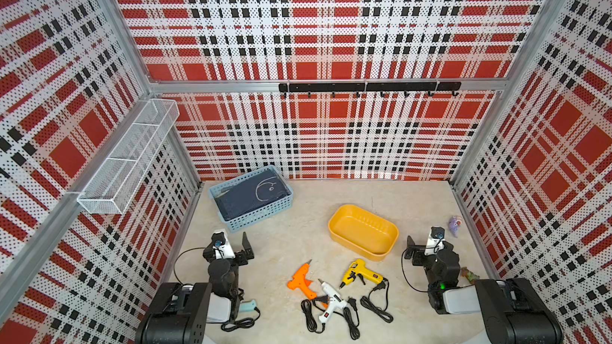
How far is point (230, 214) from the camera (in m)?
1.042
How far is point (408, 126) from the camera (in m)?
1.079
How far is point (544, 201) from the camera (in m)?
0.801
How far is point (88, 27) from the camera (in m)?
0.694
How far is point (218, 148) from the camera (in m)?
1.154
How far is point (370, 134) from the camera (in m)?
1.111
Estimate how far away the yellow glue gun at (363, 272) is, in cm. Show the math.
Edges: (362, 259), (364, 286)
True size: about 9.3 cm
Size in the image = sqrt((364 - 362)^2 + (286 - 259)^2) = 27 px
Focal length: about 270 px
Depth = focal length * true size / size in the image = 270 * 9.3 / 27 = 93.0 cm
